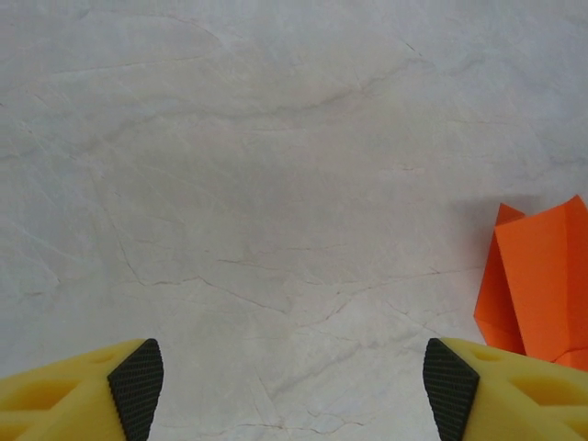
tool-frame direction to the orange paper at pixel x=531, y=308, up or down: down
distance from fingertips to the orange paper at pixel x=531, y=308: 21.7 centimeters
